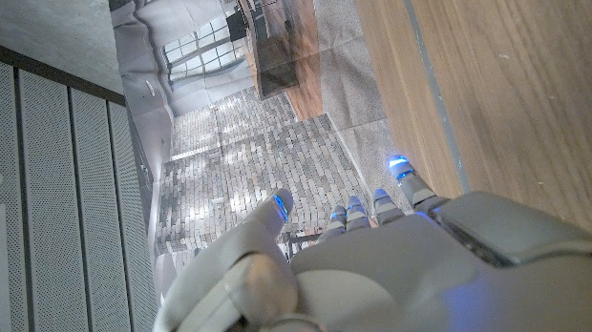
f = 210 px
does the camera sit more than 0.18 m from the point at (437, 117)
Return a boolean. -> True
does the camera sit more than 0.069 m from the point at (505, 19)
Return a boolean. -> True
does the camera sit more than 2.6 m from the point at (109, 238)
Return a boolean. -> False
